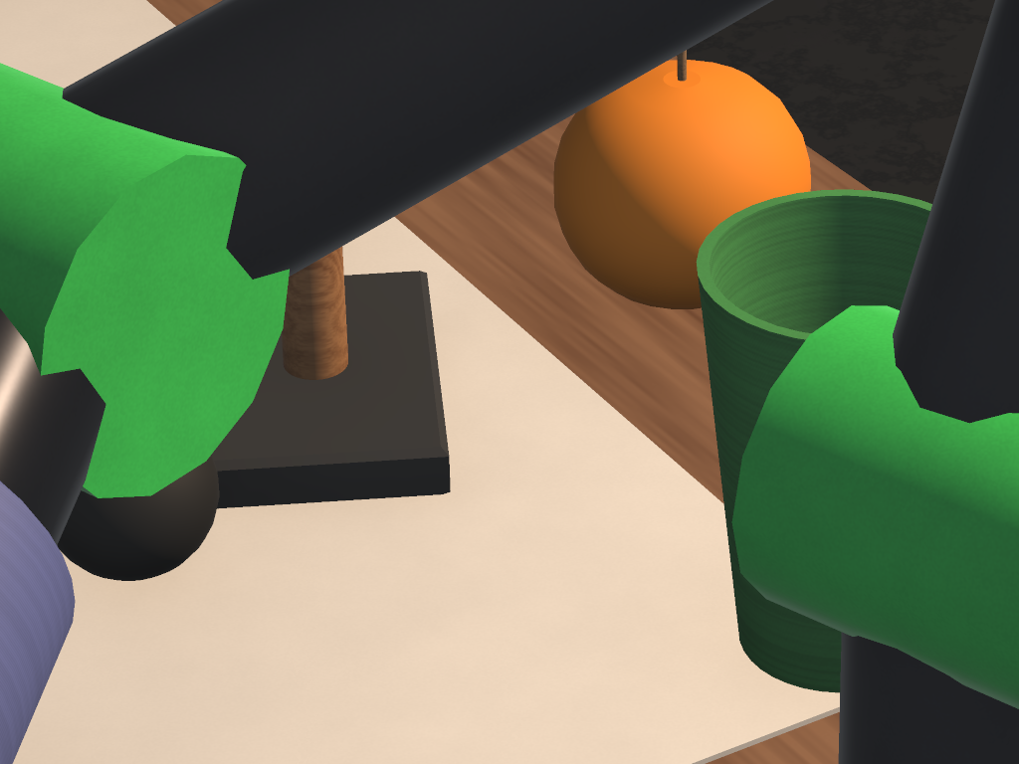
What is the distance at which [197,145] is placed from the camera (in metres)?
0.743

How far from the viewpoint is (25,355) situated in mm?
717

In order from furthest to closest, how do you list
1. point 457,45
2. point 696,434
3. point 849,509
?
point 696,434 → point 849,509 → point 457,45

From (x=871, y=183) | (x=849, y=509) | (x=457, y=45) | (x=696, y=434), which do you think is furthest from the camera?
(x=871, y=183)

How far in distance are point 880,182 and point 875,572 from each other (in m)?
1.932

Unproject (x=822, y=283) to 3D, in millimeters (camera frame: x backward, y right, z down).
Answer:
(-1008, 76, -24)

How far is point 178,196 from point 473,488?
0.362 m

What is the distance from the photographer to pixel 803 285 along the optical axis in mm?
1007

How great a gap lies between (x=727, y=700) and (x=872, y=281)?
10.7 cm

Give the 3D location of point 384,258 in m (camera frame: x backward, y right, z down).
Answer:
(-1.186, -0.036, -0.035)

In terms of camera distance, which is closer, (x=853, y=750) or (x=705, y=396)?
(x=853, y=750)

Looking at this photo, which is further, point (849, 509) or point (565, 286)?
point (565, 286)

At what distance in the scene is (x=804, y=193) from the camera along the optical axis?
99.9 centimetres

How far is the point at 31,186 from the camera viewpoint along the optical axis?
0.727m

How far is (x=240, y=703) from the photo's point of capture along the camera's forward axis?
3.308 feet

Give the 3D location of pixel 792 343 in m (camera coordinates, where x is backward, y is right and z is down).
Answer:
(-0.945, 0.064, -0.009)

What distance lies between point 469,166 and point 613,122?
36.2 centimetres

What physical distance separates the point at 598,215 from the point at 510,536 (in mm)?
109

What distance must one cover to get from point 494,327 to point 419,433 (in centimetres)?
8.0

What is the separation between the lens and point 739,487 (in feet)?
2.746

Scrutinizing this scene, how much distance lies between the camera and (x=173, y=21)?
131.7 centimetres

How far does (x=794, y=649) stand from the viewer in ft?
3.287

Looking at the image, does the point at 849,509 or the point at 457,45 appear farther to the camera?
the point at 849,509
